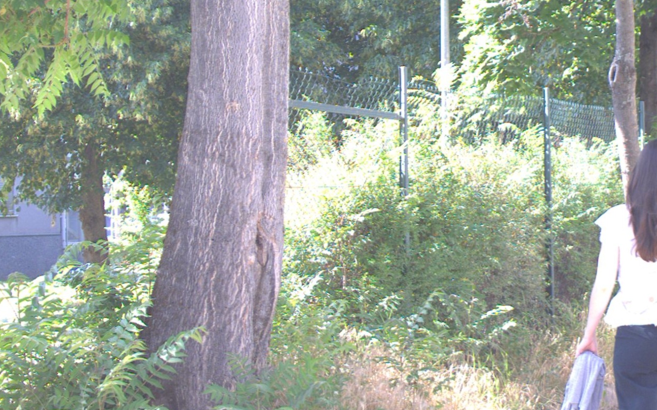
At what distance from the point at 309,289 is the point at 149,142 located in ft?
43.7

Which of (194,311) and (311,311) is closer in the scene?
(194,311)

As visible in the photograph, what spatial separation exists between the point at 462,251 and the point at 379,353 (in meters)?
1.54

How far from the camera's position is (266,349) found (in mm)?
8365

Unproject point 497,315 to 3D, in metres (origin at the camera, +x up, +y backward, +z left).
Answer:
(-0.77, -12.67, -1.19)

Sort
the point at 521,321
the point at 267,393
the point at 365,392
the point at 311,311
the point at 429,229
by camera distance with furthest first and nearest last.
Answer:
the point at 521,321 → the point at 429,229 → the point at 311,311 → the point at 365,392 → the point at 267,393

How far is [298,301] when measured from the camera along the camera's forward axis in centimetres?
1004

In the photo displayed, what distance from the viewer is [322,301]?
34.5 ft

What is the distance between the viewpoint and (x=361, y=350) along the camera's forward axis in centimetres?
978

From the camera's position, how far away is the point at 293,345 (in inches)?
361

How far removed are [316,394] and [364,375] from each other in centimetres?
92

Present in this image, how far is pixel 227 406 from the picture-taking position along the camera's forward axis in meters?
7.96

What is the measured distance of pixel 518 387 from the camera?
10479 mm

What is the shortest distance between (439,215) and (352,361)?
9.42ft

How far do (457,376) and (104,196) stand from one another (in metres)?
16.7

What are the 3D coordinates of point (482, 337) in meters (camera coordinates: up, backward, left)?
(-0.78, -10.72, -0.92)

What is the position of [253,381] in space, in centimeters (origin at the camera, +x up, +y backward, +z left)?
(-78, -799, 33)

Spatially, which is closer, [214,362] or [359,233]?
[214,362]

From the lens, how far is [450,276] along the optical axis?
11.5 metres

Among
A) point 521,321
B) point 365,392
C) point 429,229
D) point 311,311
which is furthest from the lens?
point 521,321

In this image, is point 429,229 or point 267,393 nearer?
point 267,393

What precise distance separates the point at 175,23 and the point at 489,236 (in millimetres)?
12093

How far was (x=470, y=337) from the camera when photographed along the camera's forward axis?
1072 cm
